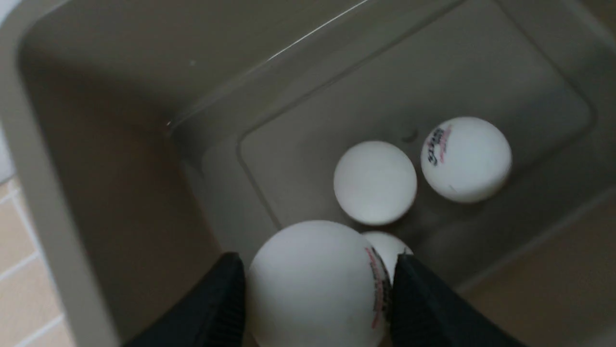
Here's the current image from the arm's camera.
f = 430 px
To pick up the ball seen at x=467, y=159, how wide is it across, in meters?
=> I'd say 0.038 meters.
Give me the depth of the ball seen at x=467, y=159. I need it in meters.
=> 0.192 meters.
